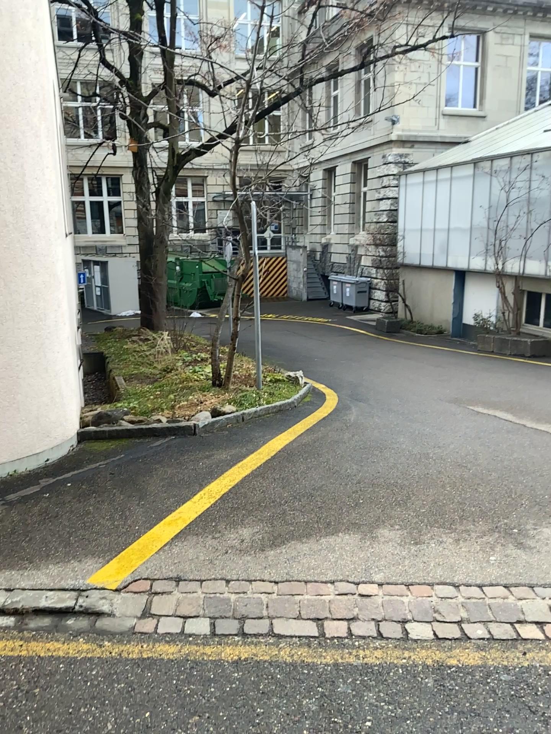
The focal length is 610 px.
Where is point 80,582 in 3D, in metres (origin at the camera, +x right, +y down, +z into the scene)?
(-0.88, 1.02, 2.78)

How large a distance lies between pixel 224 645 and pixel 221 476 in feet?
5.97

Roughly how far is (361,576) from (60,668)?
4.43 feet

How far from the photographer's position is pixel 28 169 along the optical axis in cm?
422

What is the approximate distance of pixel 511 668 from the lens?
2307 mm

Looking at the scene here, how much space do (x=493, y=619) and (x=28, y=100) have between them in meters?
4.25

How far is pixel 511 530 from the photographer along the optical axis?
3381mm

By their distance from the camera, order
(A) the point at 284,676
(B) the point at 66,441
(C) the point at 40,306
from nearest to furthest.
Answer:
(A) the point at 284,676
(C) the point at 40,306
(B) the point at 66,441

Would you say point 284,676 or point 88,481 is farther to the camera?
point 88,481

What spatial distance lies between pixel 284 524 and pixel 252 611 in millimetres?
849

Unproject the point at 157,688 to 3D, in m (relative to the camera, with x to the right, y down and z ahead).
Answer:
(-0.41, 1.16, 2.16)

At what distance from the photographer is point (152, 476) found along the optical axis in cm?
415

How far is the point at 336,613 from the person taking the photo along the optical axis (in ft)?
8.35

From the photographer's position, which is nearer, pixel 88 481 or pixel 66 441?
pixel 88 481

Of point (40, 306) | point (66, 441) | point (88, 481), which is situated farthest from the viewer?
point (66, 441)

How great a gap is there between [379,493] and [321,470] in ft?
1.85

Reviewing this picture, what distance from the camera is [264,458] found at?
4578 millimetres

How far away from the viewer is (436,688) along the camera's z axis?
7.19 ft

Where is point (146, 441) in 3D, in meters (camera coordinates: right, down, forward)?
(-1.04, 0.67, 4.97)

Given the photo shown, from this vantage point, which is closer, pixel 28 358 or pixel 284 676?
pixel 284 676

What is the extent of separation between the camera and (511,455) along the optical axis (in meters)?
4.75

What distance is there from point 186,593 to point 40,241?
2.81 meters

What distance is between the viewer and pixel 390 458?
4.64 metres
